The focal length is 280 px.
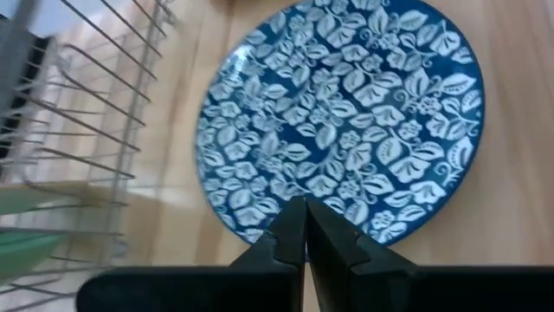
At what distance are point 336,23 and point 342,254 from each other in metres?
0.21

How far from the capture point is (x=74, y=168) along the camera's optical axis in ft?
1.13

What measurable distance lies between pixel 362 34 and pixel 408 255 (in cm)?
16.1

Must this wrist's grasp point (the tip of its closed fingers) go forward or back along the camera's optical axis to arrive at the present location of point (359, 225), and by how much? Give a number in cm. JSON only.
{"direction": "forward", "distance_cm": 6.3}

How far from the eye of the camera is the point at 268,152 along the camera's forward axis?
0.727ft

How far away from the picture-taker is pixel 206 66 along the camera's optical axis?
0.966ft

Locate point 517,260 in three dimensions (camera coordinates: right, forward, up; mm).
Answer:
(127, 148, -54)

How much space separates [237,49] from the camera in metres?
0.26

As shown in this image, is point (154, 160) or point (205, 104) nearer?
point (205, 104)

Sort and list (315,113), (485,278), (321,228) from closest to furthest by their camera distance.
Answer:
(485,278)
(321,228)
(315,113)

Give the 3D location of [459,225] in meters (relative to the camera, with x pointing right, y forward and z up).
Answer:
(0.105, 0.163, -0.039)

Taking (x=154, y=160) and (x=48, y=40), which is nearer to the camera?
(x=154, y=160)

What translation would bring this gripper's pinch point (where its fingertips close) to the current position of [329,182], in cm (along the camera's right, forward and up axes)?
(2.4, 8.3, 0.3)

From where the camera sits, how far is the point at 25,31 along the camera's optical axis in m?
0.18

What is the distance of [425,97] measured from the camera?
0.18m

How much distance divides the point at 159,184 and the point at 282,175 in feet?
0.45

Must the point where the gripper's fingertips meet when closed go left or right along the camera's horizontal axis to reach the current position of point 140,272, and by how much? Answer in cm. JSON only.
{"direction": "left", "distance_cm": 2.7}

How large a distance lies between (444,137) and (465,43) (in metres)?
0.06

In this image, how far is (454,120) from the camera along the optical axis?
164 mm

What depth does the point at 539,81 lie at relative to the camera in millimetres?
166

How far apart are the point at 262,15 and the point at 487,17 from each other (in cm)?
18.9

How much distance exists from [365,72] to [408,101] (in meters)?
0.04

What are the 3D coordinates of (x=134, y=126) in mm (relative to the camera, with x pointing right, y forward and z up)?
(-164, 316, 37)

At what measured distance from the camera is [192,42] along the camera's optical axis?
1.035 ft

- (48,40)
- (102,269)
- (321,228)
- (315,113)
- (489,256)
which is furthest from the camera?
(48,40)

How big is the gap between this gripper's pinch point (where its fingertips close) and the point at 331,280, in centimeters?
4.0

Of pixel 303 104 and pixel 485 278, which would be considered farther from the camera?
pixel 303 104
